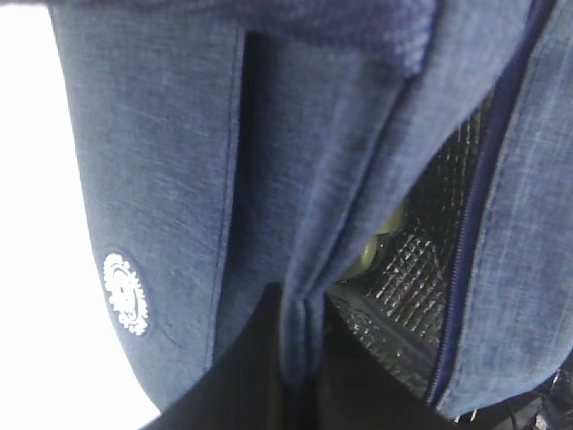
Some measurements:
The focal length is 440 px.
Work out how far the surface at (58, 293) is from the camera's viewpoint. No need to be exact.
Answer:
28 centimetres.
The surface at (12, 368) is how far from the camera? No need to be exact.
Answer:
28 centimetres.
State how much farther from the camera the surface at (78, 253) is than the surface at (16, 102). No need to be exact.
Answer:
4 centimetres.
